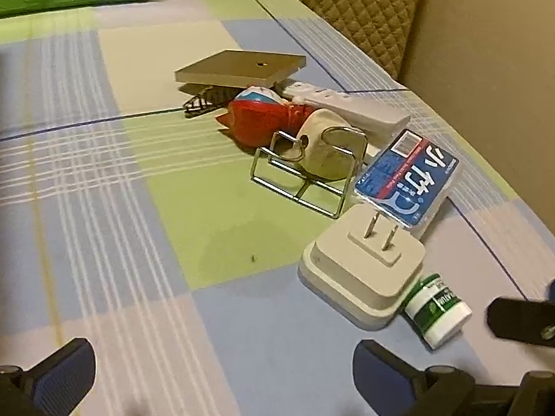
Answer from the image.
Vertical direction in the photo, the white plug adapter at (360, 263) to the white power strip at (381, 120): up.
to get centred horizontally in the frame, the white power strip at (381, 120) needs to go left.
